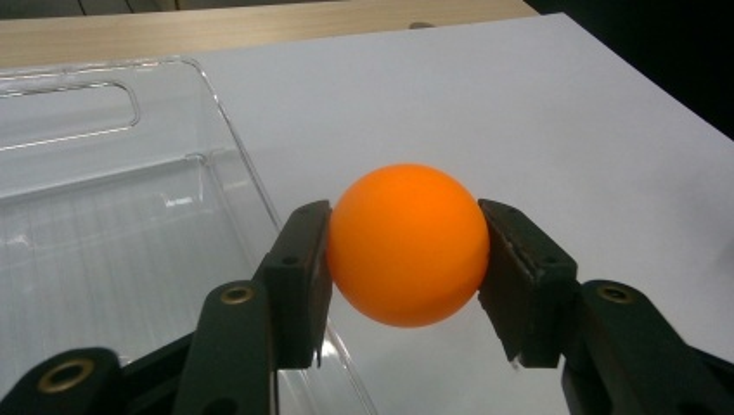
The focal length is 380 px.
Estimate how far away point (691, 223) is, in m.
0.348
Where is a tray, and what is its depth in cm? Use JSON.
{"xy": [141, 222], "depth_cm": 22.4}
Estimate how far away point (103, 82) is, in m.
0.190
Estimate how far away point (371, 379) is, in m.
0.204
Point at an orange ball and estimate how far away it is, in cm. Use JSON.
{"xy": [409, 236], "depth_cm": 6.8}
